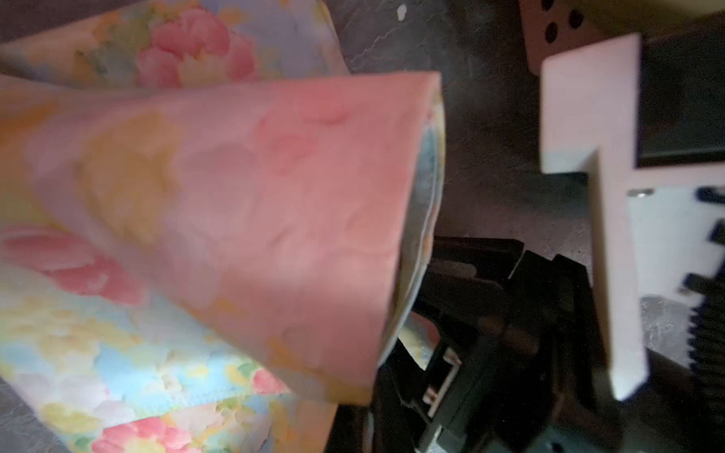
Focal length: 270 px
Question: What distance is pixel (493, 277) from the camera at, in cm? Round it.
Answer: 14 centimeters.

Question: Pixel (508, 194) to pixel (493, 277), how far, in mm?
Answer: 64 millimeters.

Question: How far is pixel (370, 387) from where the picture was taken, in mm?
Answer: 74 millimeters.

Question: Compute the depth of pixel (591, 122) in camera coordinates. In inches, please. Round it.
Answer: 3 inches.

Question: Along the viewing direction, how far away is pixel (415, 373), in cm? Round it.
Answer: 12 centimeters.

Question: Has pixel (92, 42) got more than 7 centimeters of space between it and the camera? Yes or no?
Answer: Yes.

